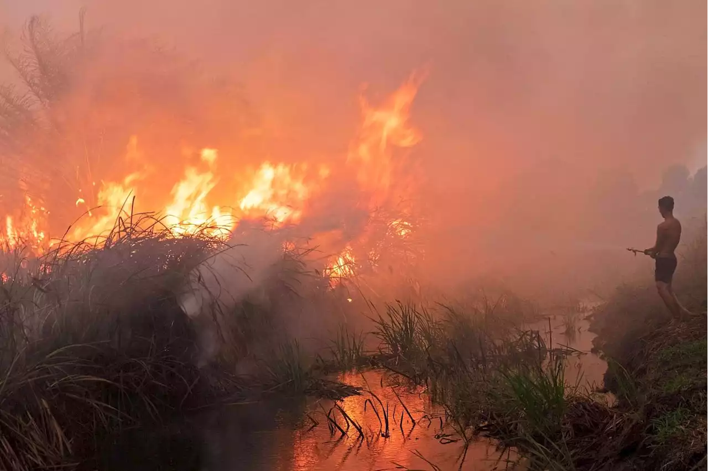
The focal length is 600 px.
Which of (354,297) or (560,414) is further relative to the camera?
(354,297)

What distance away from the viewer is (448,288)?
2034 centimetres

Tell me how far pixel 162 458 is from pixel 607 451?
5.48 meters

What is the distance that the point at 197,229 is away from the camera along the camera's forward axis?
37.7 ft

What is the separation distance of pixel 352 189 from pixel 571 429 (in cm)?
958

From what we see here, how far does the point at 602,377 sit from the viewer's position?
34.4ft

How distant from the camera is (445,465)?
696 centimetres

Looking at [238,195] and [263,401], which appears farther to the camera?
[238,195]

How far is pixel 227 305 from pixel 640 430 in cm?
776

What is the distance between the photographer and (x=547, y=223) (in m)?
61.2

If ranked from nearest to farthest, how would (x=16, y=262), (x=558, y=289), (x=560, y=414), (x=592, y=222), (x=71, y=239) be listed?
(x=560, y=414) → (x=16, y=262) → (x=71, y=239) → (x=558, y=289) → (x=592, y=222)

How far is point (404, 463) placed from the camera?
274 inches

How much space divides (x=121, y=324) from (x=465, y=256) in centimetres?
2048

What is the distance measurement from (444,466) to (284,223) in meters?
8.32

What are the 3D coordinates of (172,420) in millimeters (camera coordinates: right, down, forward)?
(-2914, 2967, 9641)

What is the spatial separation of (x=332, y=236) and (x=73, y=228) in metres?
6.60

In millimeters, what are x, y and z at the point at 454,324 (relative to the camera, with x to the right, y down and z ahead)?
(2060, 1822, 12336)

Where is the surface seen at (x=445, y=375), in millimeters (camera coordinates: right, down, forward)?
(1584, 2417, 10406)

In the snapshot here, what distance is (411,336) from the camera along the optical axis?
12047 millimetres

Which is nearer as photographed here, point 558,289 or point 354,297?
point 354,297

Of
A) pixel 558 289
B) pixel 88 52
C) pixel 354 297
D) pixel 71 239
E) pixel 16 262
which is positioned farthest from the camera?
pixel 558 289

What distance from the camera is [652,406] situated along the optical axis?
659 centimetres

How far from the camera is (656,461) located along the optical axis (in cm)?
577
